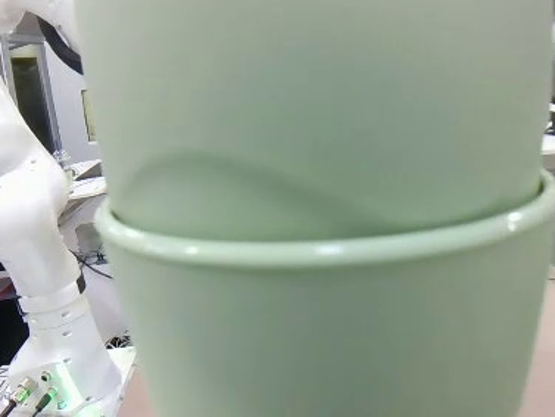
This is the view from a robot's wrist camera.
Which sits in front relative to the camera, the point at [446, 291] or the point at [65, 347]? The point at [446, 291].
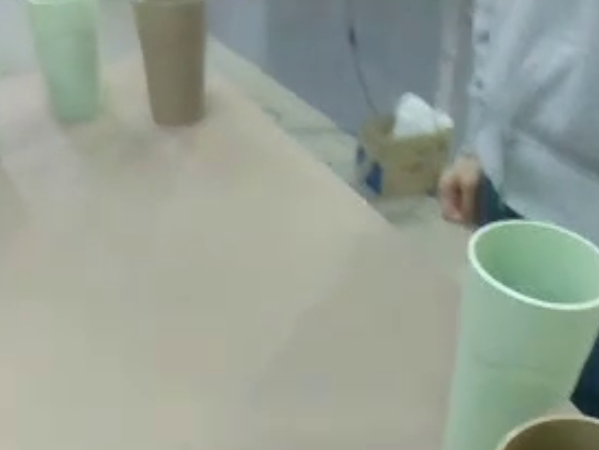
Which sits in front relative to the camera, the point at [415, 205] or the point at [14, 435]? The point at [14, 435].
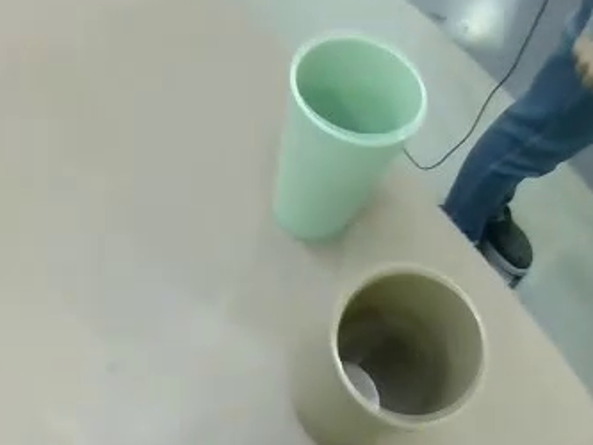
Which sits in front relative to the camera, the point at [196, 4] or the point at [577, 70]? The point at [196, 4].
